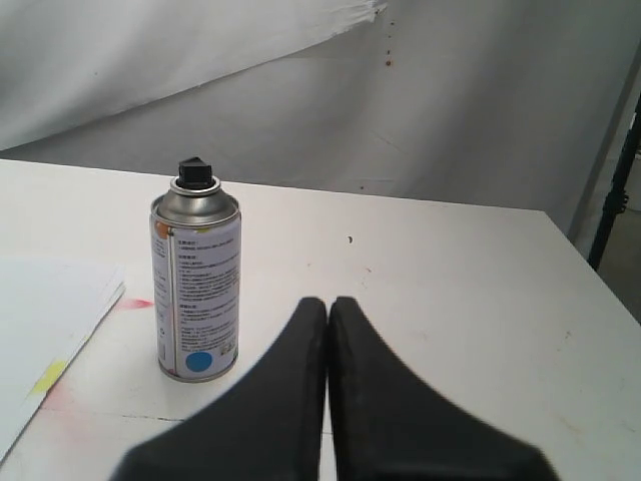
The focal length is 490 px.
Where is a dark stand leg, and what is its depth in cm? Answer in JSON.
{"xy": [613, 191], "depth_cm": 102.7}
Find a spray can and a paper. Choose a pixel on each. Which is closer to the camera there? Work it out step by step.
Spray can: pixel (197, 286), depth ≈ 33.2 cm
Paper: pixel (45, 325), depth ≈ 40.3 cm
Comparison: 33.2 < 40.3
Closer: spray can
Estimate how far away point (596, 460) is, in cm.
34.5
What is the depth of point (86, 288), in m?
0.452
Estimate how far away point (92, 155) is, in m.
0.966
